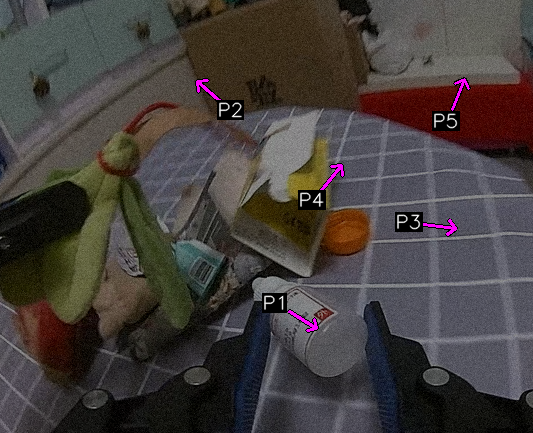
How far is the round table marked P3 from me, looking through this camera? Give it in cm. 18
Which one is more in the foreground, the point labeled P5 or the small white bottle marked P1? small white bottle marked P1
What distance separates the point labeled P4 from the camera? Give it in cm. 27
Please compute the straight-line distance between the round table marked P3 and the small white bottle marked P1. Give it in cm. 13
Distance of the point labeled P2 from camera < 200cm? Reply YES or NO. YES
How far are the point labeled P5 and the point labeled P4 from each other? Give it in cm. 122
